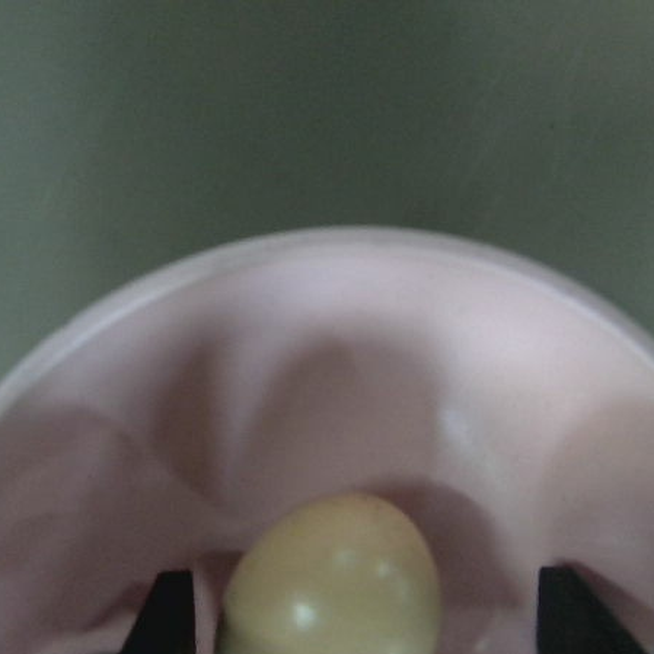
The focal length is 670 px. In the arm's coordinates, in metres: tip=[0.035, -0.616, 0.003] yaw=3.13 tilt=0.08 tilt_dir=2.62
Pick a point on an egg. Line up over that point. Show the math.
Egg: pixel (332, 600)
Where the gripper would land: (364, 593)
Gap right in the picture ≈ -0.011 m
Gap up in the picture ≈ 0.021 m
Picture right, in the arm's axes = (cos(yaw), sin(yaw)) = (cos(3.13), sin(3.13)) = (-1.000, 0.012)
Picture up, in the arm's axes = (-sin(yaw), cos(yaw)) = (-0.012, -1.000)
Move = gap right · picture right + gap up · picture up = -0.011 · (-1.000, 0.012) + 0.021 · (-0.012, -1.000) = (0.011, -0.021) m
Goal = tip + move = (0.035, -0.616) + (0.011, -0.021) = (0.046, -0.637) m
Distance to move = √(0.011² + (-0.021)²) = 0.024 m
Lined up already (within 0.02 m)? 0.024 ≥ 0.02, so no
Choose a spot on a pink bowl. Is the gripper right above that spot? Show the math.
Pink bowl: pixel (433, 372)
Where the gripper would land: (364, 593)
Gap right in the picture ≈ 0.011 m
Gap up in the picture ≈ 0.057 m
Picture right, in the arm's axes = (cos(yaw), sin(yaw)) = (cos(3.13), sin(3.13)) = (-1.000, 0.012)
Picture up, in the arm's axes = (-sin(yaw), cos(yaw)) = (-0.012, -1.000)
Move = gap right · picture right + gap up · picture up = 0.011 · (-1.000, 0.012) + 0.057 · (-0.012, -1.000) = (-0.012, -0.057) m
Goal = tip + move = (0.035, -0.616) + (-0.012, -0.057) = (0.023, -0.673) m
Distance to move = √((-0.012)² + (-0.057)²) = 0.058 m
Lined up (within 0.02 m)? 0.058 ≥ 0.02, so no
